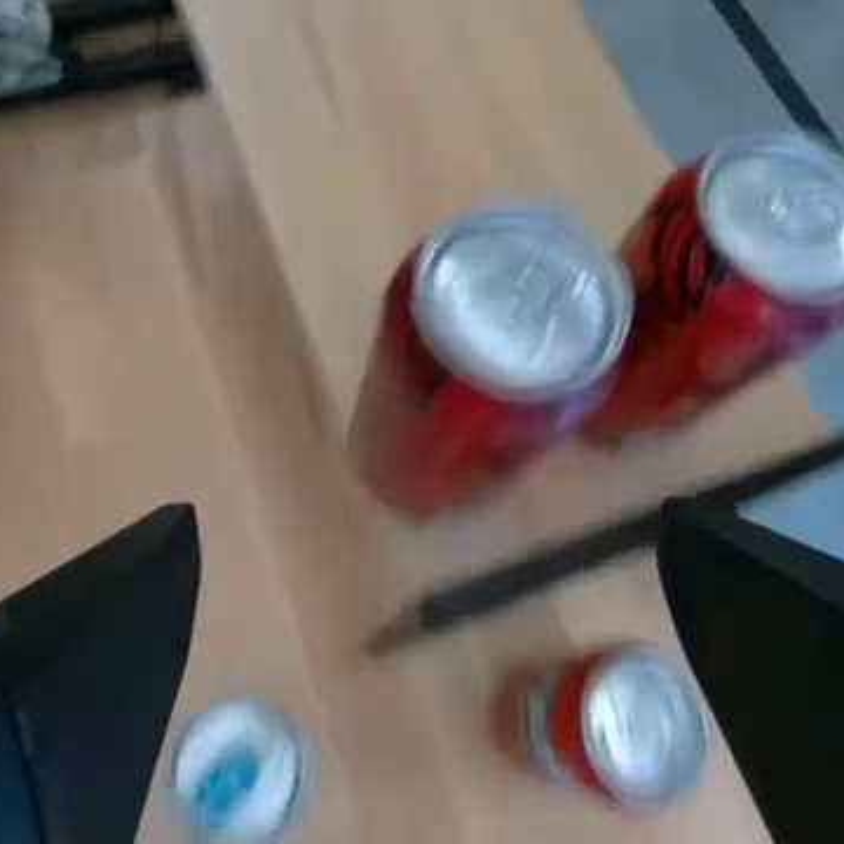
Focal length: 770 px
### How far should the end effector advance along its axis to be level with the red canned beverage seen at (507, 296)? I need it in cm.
9.2 cm.

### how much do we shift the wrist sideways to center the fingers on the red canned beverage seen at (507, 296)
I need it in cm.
Right 2.6 cm.

